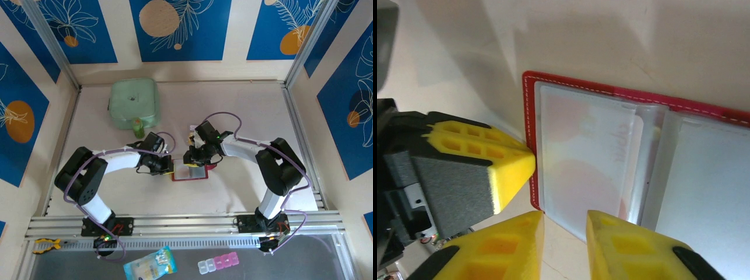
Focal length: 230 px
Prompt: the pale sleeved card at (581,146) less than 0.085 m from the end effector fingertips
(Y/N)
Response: Y.

